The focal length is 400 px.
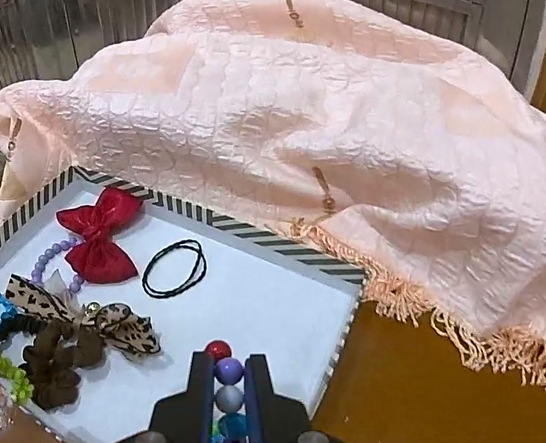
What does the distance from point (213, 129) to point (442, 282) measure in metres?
0.253

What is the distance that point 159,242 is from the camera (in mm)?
364

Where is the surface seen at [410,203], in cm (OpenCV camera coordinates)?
(12.1, -1.7, 33.2)

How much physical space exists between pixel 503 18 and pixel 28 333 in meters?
0.728

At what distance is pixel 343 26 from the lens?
1.524ft

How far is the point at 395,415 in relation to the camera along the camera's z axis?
0.859 ft

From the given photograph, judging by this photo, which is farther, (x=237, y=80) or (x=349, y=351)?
(x=237, y=80)

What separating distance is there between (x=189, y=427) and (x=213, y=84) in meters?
0.371

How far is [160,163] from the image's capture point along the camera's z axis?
1.308 ft

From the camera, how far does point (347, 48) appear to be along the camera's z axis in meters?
0.484

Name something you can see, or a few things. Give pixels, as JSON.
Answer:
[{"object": "striped-rim tray", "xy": [339, 337]}, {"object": "multicolour bead bracelet", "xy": [229, 390]}]

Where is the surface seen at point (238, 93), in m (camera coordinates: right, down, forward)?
(-0.032, -0.130, 0.384)

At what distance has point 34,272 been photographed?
0.321 metres

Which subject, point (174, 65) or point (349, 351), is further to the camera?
point (174, 65)

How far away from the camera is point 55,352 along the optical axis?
0.805 ft

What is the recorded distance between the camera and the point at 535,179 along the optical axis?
27.8 cm

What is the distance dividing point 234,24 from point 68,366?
0.485 metres

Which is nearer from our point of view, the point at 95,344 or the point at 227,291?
the point at 95,344
